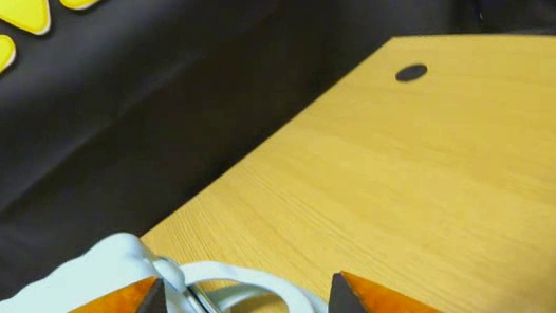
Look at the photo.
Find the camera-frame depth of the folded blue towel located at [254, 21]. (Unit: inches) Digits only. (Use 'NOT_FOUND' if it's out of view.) NOT_FOUND
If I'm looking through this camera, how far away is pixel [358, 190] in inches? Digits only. 17.3
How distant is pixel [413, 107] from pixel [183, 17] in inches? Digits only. 16.1
